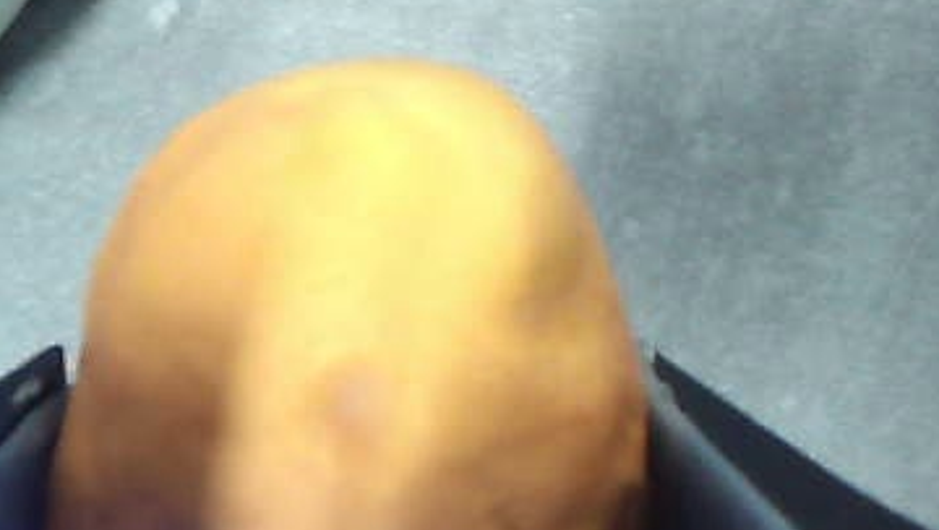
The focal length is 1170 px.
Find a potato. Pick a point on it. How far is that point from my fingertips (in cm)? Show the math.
Where the fingertips would meet: pixel (345, 377), depth ≈ 13.4 cm
Potato: pixel (348, 390), depth ≈ 9.0 cm
Ahead = object depth − fingertip depth = 9.0 − 13.4 = -4.4 cm
Right of the fingertips ≈ 0.0 cm
Down from the fingertips ≈ -0.7 cm
Straight-line distance = √(ahead² + right² + down²) = √((-4.4)² + 0.0² + (-0.7)²) = 4.5 cm
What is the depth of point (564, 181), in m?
0.12
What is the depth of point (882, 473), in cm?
27.1
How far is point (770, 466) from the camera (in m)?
0.10
